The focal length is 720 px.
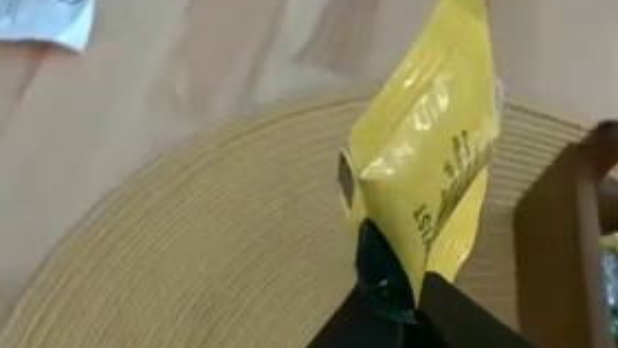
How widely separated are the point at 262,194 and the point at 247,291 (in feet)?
0.136

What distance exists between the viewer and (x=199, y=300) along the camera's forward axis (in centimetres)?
25.1

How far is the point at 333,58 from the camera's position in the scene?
330 millimetres

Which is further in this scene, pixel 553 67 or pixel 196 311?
pixel 553 67

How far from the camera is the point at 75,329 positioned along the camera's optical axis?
0.238 meters

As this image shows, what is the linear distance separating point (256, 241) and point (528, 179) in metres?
0.126

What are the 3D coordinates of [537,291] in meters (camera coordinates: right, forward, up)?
(0.086, 0.263, -0.044)

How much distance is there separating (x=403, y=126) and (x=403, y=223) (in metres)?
0.013

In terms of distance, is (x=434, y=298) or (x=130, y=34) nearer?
(x=434, y=298)

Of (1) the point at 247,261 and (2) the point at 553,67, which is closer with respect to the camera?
(1) the point at 247,261

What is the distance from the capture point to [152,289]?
9.84 inches

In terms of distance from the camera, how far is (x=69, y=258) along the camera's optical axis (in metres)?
0.251

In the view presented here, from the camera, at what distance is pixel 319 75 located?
32.2 centimetres

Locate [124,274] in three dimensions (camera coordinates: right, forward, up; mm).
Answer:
(-64, 251, -35)

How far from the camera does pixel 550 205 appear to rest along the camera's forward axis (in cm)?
26.7

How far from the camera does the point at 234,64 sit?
0.316 metres

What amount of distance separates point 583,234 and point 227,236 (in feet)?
0.419
